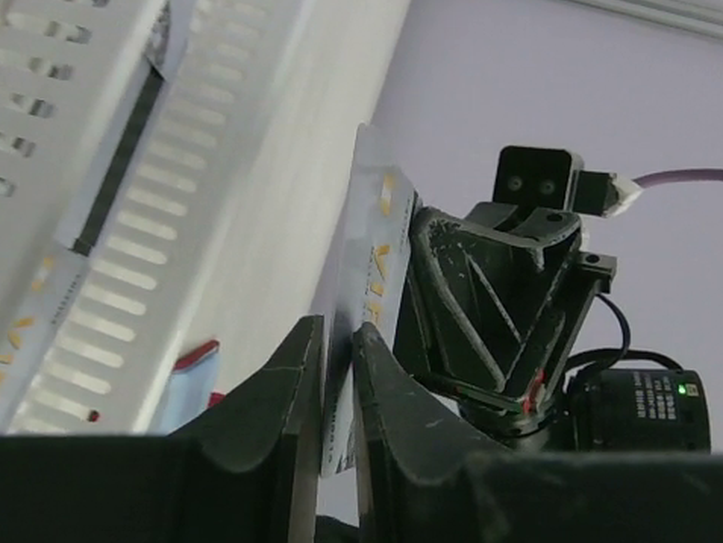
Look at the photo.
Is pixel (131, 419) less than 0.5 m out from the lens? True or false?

true

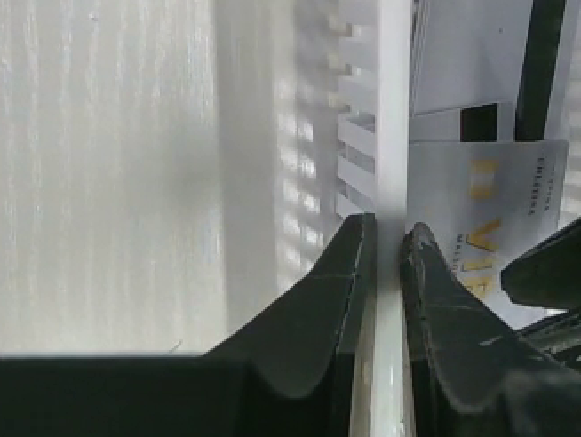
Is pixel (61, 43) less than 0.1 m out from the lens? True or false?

false

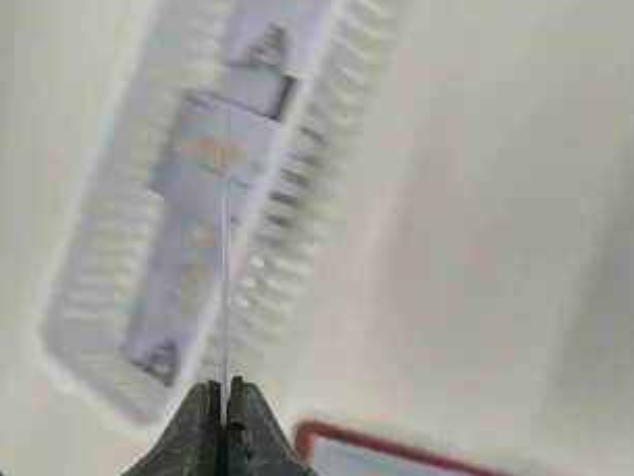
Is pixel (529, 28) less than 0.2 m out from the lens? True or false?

false

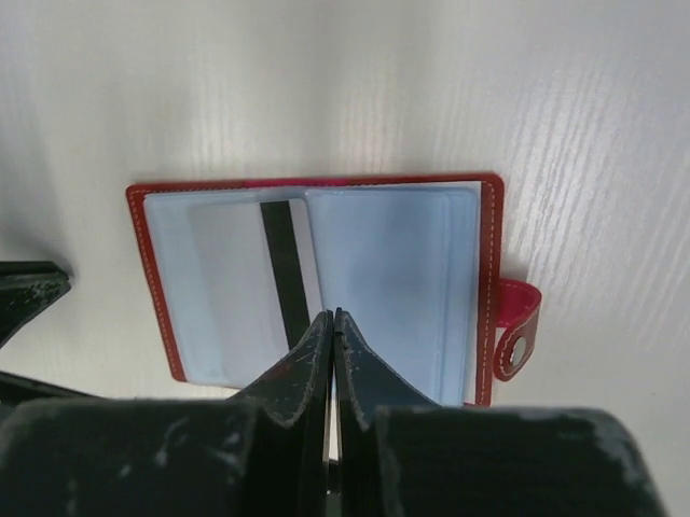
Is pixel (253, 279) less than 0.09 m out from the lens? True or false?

false

